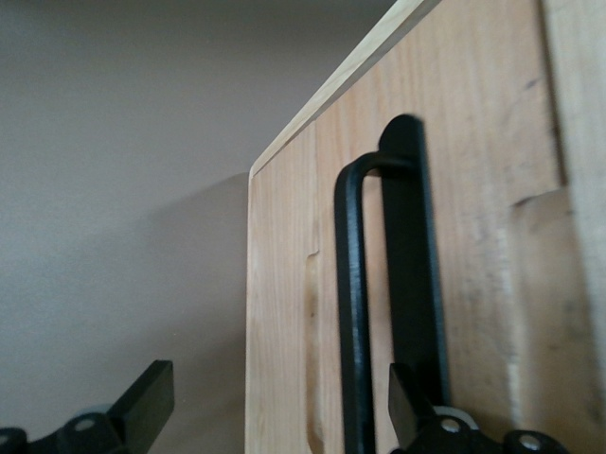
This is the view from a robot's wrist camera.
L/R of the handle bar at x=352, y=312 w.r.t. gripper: Right
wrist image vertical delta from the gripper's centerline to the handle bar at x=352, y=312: Up by 0.029 meters
